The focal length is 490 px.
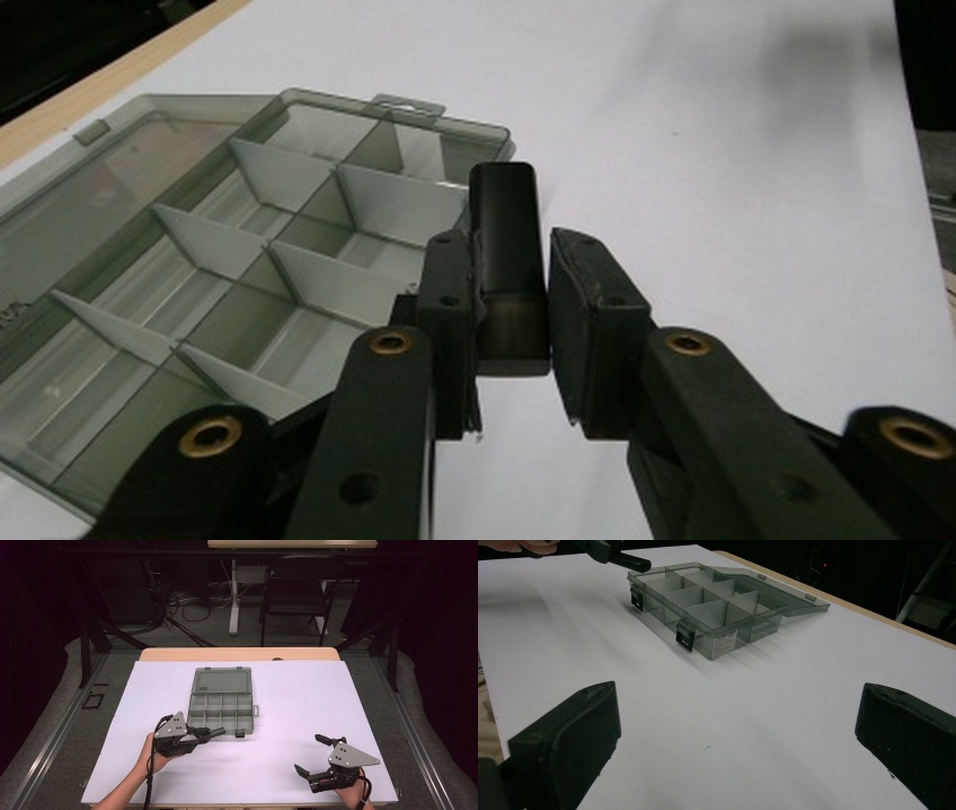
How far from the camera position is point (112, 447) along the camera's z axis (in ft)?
0.482

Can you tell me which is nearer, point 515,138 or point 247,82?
point 515,138

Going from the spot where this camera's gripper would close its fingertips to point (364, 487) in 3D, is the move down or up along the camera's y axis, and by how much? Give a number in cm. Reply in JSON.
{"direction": "down", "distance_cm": 2.1}

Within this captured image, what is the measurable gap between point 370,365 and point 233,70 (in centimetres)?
37.2

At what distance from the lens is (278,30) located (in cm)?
39.9

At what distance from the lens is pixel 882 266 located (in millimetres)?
214

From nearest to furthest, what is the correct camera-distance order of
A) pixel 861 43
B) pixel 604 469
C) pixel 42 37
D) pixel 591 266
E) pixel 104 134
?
pixel 591 266 < pixel 604 469 < pixel 104 134 < pixel 861 43 < pixel 42 37

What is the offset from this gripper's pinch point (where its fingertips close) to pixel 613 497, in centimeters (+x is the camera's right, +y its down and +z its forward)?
(3.5, 7.3, 4.9)

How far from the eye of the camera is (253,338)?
0.635 ft

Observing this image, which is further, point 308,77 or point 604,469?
point 308,77

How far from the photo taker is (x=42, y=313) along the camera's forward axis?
0.585ft

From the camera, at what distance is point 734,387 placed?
0.063 meters

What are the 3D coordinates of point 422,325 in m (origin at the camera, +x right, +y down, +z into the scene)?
(-0.009, 0.009, 0.079)

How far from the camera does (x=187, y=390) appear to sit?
17.0 centimetres

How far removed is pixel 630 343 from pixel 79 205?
31.1 centimetres

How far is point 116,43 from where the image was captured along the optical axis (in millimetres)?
951

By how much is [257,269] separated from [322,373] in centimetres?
4.8

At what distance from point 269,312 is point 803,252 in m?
0.235

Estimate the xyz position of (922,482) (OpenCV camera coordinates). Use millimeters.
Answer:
(47, 23, 52)

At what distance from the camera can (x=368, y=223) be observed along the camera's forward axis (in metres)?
0.235

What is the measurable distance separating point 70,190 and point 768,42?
1.496ft

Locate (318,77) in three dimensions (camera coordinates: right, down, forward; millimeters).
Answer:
(-113, -137, 347)

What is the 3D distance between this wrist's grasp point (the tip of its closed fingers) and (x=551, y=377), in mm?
89

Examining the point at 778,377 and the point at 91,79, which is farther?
the point at 91,79

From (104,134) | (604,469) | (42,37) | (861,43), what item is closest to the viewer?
(604,469)

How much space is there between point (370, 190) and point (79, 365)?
139mm

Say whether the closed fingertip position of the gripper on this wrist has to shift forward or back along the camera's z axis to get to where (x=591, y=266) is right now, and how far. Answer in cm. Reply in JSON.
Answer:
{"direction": "back", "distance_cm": 2.2}
